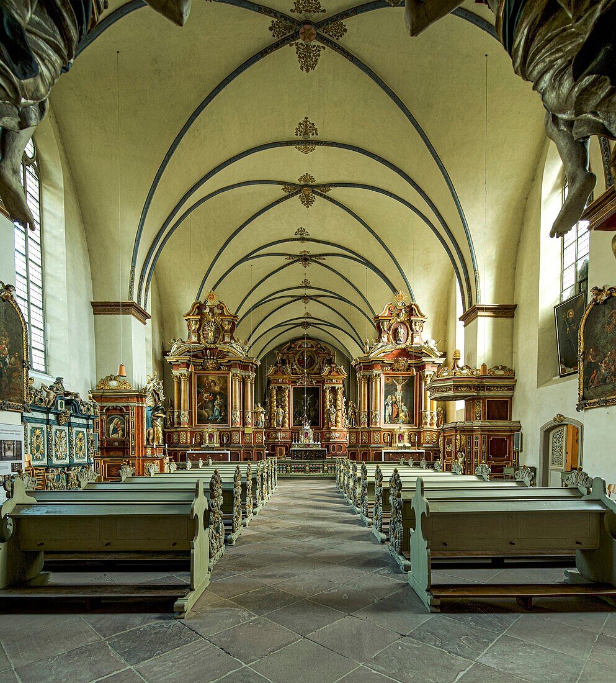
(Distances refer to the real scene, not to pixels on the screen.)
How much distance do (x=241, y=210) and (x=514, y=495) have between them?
50.4 ft

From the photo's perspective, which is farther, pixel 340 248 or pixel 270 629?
pixel 340 248

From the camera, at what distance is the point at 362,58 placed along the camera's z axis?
38.1 feet

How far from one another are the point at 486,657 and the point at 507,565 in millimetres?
2662

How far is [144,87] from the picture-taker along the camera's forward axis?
38.5ft

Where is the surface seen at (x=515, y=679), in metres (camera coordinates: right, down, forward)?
(1.46, 2.37, 3.59)

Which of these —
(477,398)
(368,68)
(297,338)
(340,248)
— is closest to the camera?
(368,68)

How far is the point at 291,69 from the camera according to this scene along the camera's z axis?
481 inches

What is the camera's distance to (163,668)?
3773mm

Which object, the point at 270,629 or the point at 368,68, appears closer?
the point at 270,629

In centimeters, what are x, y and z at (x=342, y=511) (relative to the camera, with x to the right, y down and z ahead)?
(81, 398, 1199)

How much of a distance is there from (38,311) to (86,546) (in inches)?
353

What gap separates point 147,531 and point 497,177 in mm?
12556

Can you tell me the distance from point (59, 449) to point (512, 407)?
1192 centimetres

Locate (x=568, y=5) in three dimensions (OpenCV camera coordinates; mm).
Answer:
(1514, -1952, 2973)

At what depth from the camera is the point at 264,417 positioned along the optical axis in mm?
32188

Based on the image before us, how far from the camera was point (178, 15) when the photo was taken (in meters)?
3.34

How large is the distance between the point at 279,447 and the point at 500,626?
2849 cm

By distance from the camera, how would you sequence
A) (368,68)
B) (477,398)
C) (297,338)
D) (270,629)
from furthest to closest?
(297,338) > (477,398) > (368,68) > (270,629)

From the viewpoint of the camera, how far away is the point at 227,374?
913 inches

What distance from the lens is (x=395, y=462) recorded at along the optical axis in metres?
16.9

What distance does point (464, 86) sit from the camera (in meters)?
11.7

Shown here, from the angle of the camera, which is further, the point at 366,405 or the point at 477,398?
the point at 366,405
